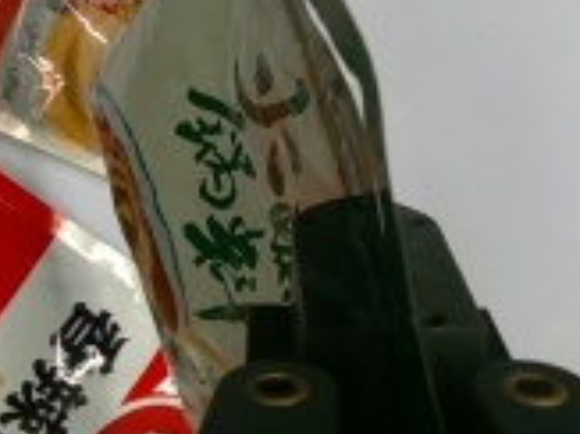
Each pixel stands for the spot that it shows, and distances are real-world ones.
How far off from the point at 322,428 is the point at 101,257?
0.252m

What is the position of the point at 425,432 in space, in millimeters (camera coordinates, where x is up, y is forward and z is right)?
(-21, 75, 13)

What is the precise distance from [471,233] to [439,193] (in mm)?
24

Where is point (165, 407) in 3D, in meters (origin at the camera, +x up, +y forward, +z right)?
(-0.075, 0.303, -0.049)

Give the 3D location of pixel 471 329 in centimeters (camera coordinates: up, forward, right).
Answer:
(-1.2, 8.1, 1.9)

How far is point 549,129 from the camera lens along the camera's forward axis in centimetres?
39.9

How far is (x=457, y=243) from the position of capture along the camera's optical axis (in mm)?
366

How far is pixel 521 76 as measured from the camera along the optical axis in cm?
40.0

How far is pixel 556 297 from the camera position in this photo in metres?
0.379

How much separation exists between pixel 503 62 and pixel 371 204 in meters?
0.331

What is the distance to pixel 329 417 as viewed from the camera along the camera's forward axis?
0.067m

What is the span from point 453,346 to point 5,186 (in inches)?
9.72

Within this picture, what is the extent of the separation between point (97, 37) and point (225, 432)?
26.7cm

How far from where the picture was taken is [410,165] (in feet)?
1.204

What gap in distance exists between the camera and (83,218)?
0.309 meters

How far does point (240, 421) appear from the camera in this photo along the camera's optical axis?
6.6 centimetres

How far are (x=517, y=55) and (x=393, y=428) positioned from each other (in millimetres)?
358

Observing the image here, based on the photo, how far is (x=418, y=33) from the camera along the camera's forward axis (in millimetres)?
384
